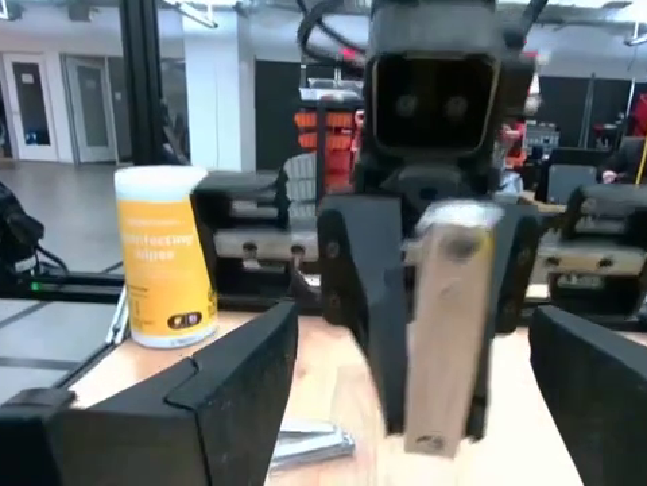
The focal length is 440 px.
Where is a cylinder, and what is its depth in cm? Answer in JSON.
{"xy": [165, 257], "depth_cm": 50.3}
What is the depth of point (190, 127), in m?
5.203
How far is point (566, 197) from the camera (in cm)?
208.2
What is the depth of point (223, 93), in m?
5.108
